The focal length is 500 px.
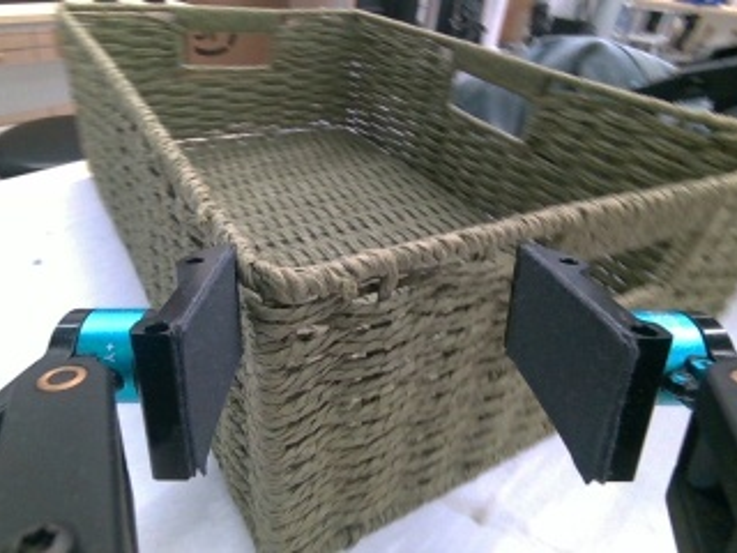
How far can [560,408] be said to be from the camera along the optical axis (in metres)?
0.09

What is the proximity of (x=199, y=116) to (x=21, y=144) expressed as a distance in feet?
2.57

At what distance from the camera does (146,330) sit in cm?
6.9

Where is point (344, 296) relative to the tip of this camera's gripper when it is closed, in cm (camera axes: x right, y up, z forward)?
(-0.7, -0.2, -0.3)

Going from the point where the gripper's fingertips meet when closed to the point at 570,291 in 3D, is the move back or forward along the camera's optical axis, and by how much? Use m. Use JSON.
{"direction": "back", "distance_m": 0.027}

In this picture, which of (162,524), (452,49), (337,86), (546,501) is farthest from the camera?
(337,86)

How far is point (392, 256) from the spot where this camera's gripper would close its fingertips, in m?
0.009

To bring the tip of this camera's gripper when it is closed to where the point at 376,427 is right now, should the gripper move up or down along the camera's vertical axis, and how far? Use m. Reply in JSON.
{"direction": "down", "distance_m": 0.042}

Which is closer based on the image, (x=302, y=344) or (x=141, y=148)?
(x=302, y=344)

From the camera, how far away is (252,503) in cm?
15.6

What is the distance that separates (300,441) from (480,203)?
0.30m

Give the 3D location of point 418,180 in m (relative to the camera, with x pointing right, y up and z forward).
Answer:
(0.042, 0.082, 0.434)

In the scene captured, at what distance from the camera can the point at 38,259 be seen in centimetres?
28.6

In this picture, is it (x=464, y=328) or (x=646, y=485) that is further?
(x=646, y=485)

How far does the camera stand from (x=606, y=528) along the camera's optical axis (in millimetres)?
198

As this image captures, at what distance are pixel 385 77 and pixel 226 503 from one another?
0.39m

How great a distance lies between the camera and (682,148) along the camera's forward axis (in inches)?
10.41

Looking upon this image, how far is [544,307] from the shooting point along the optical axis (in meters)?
0.09

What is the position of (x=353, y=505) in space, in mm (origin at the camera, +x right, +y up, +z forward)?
(-5, -75, 163)

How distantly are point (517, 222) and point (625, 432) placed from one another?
0.06 m

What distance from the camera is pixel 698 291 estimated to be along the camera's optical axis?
23.2cm

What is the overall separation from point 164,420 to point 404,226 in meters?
0.30

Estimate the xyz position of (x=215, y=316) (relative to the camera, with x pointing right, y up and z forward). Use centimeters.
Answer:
(-2.6, -0.7, 8.3)

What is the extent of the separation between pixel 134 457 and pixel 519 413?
0.15m

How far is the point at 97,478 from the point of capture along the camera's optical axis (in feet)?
0.16

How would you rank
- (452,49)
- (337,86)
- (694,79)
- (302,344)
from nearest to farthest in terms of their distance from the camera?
(302,344) < (694,79) < (452,49) < (337,86)

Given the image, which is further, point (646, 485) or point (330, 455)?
point (646, 485)
